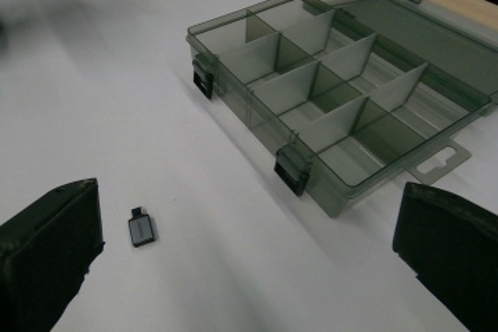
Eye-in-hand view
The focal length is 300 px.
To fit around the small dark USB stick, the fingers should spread 1.5 centimetres.
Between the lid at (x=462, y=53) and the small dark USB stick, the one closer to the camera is the small dark USB stick.
